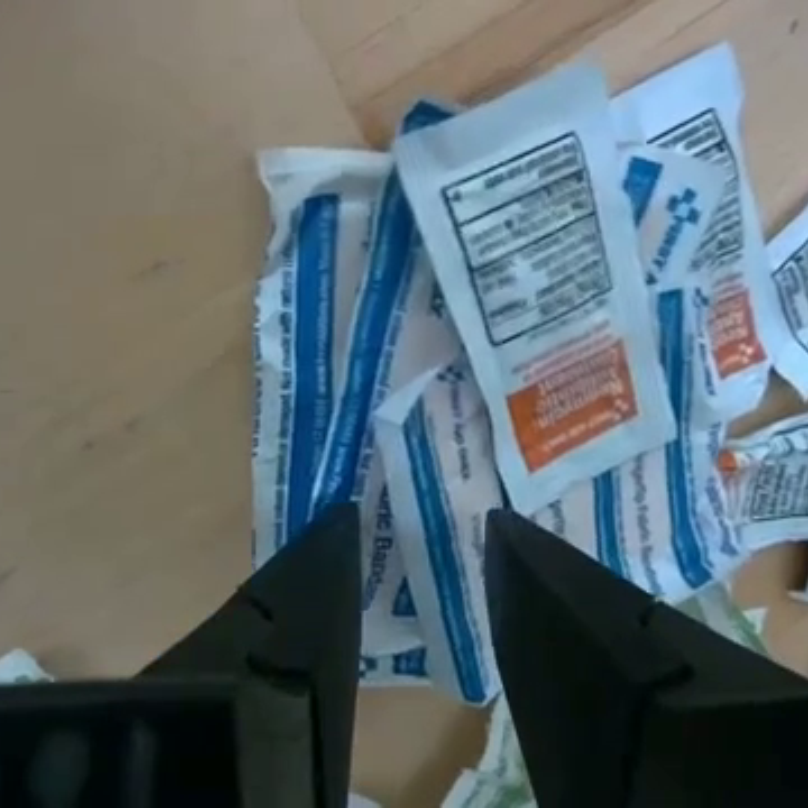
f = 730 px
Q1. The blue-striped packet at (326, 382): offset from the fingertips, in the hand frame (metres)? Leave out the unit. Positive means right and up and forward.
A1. (-0.016, 0.023, 0.004)

